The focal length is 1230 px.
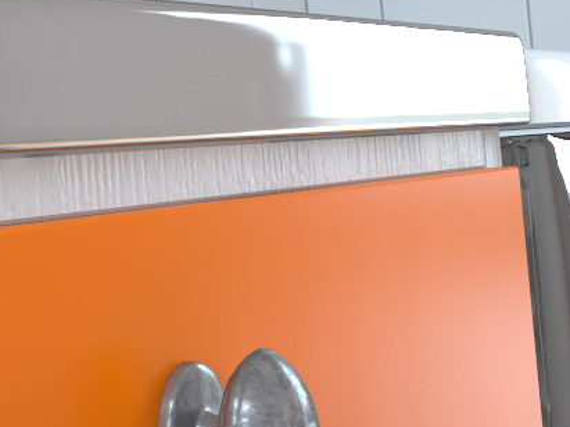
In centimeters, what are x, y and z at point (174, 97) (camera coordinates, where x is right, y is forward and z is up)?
(-2, 27, 3)

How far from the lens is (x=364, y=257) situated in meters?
0.35

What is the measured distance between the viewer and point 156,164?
29 cm

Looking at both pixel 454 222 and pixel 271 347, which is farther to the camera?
pixel 454 222

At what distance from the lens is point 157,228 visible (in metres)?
0.27

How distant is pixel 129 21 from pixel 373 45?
0.11 m

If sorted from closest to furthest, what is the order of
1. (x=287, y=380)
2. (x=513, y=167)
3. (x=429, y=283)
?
(x=287, y=380) < (x=429, y=283) < (x=513, y=167)

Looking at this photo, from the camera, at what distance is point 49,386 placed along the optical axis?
0.78 feet

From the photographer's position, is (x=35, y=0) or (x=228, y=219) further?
(x=228, y=219)

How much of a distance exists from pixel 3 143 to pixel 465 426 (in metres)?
0.21

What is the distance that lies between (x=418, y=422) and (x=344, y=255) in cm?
6

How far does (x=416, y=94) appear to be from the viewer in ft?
1.24

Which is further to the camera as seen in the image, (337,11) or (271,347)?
(337,11)

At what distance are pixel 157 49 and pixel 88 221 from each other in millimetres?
45

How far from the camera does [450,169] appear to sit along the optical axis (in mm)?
422

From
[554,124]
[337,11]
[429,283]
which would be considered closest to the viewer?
[429,283]

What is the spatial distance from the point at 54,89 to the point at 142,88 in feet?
0.09

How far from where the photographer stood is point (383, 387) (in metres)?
0.35

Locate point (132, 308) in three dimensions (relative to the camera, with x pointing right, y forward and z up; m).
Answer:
(-0.03, 0.26, -0.02)

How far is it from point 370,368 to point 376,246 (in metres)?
0.03

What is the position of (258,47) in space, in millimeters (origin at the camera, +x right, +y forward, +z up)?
(-6, 305, 41)

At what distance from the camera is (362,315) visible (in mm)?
342

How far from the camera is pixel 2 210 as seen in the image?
0.24 m
